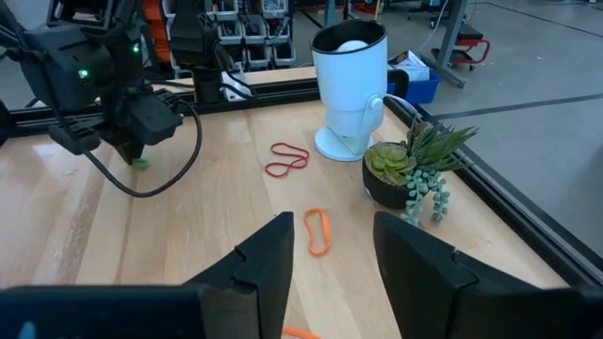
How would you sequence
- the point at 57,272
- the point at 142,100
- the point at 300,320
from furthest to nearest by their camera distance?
the point at 142,100, the point at 57,272, the point at 300,320

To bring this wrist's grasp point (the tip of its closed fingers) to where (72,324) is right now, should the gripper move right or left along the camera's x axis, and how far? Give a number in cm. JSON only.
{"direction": "left", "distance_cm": 3.8}

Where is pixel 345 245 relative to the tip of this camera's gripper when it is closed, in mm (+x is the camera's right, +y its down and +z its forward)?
(42, 73, 269)

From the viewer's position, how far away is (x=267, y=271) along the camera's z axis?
6.5 centimetres

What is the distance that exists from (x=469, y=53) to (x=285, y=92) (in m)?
3.132

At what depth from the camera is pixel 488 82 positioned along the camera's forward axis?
279.5cm

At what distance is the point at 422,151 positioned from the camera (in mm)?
377

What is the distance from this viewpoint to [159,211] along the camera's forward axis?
0.414 metres

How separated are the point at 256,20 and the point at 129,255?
2.020m

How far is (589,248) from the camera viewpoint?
1.413m

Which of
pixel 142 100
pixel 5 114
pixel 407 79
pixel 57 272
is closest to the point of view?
pixel 57 272

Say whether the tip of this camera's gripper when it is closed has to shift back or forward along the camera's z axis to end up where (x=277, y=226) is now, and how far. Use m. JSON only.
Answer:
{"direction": "back", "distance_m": 0.018}

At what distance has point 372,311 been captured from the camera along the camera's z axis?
0.315 metres

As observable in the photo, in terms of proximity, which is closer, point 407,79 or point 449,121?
point 407,79

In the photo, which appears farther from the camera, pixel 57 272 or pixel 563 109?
pixel 563 109

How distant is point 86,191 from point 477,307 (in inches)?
20.39

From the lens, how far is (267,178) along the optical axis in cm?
47.1

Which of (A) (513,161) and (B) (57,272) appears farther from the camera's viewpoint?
(A) (513,161)

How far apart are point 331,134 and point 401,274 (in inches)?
18.61

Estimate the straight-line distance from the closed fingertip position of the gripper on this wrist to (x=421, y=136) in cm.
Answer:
30.7

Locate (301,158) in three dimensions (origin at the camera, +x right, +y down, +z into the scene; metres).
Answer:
(-0.002, -0.021, 0.509)

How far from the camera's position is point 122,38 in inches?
13.47

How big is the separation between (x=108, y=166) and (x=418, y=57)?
257.2 centimetres

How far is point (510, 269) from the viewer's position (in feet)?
1.166

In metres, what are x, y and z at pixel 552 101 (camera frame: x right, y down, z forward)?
(2.100, -0.588, 2.540)

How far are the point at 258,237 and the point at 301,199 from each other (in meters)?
0.357

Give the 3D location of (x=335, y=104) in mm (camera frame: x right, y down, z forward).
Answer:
(49, -98, 454)
